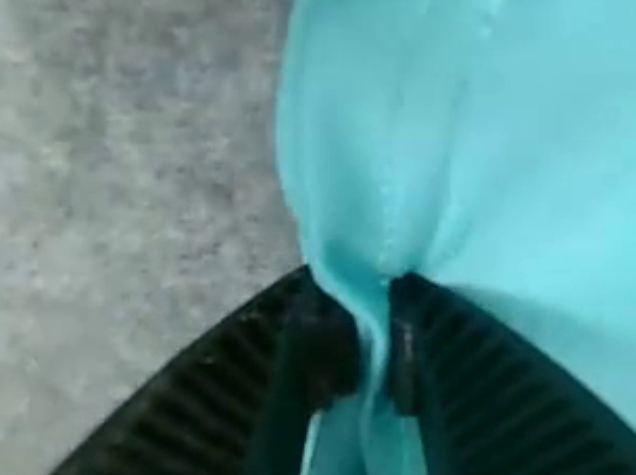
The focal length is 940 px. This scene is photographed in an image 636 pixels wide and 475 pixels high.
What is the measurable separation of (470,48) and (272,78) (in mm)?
23

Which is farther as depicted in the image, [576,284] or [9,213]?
[9,213]

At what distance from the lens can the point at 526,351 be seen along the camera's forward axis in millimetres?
104

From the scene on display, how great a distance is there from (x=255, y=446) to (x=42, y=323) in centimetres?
5.5

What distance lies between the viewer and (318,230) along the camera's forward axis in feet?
0.360

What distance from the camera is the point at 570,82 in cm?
9.2

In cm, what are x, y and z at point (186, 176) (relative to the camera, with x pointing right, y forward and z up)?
(-1.6, 11.7, 0.8)

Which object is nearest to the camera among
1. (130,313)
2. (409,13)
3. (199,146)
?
(409,13)

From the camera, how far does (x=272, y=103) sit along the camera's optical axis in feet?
0.348

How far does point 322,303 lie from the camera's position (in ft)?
0.381

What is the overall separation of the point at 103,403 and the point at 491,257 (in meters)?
0.071

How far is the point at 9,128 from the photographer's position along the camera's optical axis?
4.71 inches

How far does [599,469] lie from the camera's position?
8.9 centimetres

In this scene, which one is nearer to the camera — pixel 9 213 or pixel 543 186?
pixel 543 186

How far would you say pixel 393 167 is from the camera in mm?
103

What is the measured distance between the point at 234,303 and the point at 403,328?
27mm

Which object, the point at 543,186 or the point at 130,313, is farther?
the point at 130,313

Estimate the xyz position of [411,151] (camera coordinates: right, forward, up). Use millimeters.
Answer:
(10, 101, 9)

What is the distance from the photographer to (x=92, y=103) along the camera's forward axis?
4.48 inches

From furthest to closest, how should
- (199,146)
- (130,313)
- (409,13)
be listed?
(130,313) → (199,146) → (409,13)

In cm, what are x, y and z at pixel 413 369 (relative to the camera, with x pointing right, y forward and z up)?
(1.1, 10.9, -1.5)

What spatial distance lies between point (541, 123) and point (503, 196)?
1.0 cm

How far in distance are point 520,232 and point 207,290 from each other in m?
0.045
